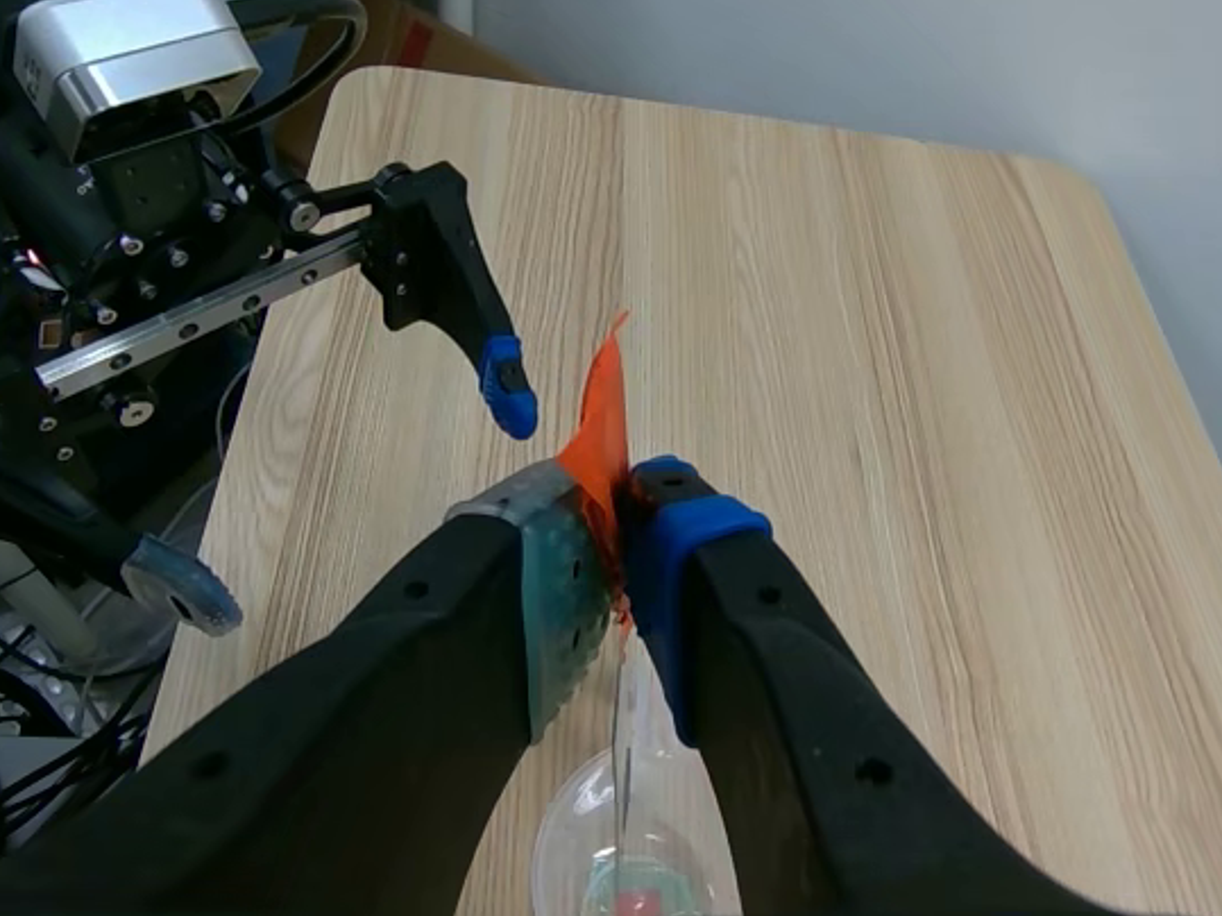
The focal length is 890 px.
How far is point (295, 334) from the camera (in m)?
0.497
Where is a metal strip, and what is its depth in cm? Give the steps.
Pixel: (94, 363)
Edge pixels: (45, 385), (363, 248)
Apparent size = √((363 − 45)² + (385 − 248)²) = 346 px
Physical size ≈ 9.8 cm
Depth = focal length × physical size / apparent size = 890 × 9.8 / 346 = 25.2 cm
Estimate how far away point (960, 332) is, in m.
0.603
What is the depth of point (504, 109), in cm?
63.9
